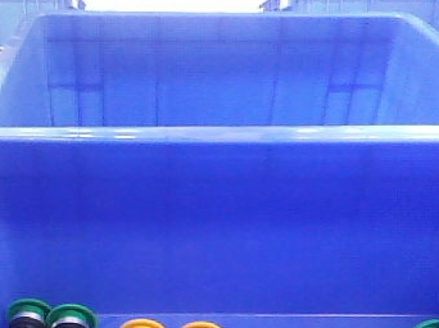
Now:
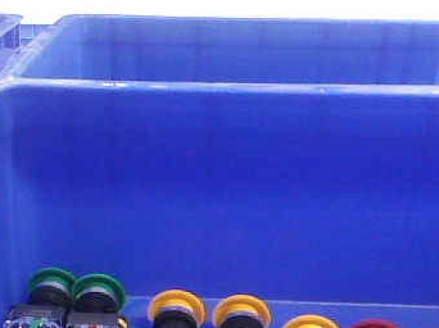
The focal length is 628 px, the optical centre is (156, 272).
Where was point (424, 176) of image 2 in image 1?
[362, 208]
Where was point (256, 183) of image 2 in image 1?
[211, 218]
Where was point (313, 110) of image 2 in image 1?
[262, 156]
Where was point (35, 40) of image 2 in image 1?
out of view
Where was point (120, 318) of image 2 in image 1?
out of view
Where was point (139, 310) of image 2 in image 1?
out of view
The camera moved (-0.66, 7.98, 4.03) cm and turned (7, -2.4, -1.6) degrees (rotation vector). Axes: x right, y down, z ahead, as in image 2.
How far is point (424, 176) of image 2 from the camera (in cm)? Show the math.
In image 1: (362, 208)
Lens distortion: small
With the camera's turn undone = (362, 208) rotated by (-7, 2.4, 1.6) degrees = (391, 291)
Shift in y = 291 - 176 = 115 px
Pixels from centre = 291 - 272 = 19 px
Depth = (focal length · move down - pixels from centre · move ahead) / shift = (628 · 7.98 - 19 · 4.03) / 115 = (5011.44 - 76.57) / 115 = 4934.87 / 115 = 42.9 cm
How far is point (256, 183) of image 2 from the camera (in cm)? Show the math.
In image 1: (211, 218)
Lens distortion: small
With the camera's turn undone = (211, 218) rotated by (-7, 2.4, 1.6) degrees = (238, 297)
Shift in y = 297 - 183 = 114 px
Pixels from centre = 297 - 272 = 25 px
Depth = (focal length · move down - pixels from centre · move ahead) / shift = (628 · 7.98 - 25 · 4.03) / 114 = (5011.44 - 100.75) / 114 = 4910.69 / 114 = 43.1 cm
